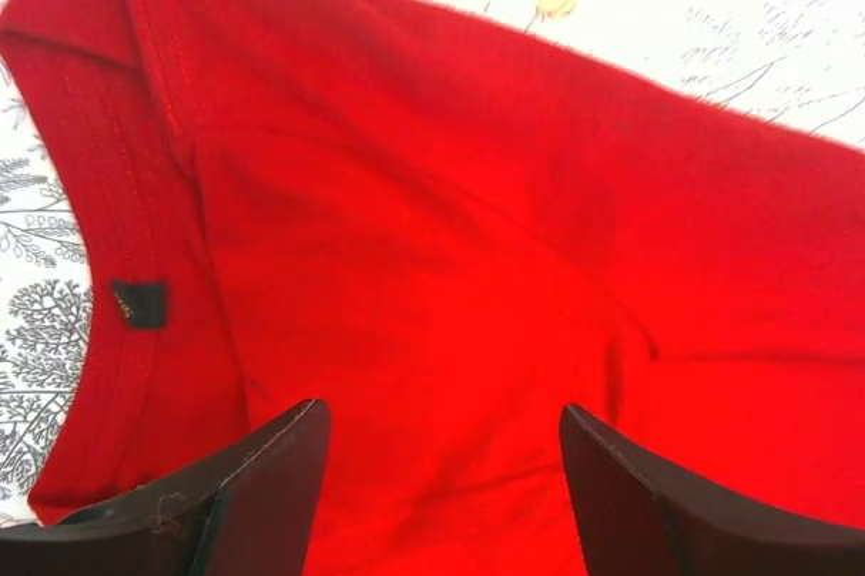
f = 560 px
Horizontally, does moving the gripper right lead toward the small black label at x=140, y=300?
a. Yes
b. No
b
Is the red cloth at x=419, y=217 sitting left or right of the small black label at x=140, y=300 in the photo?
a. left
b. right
b
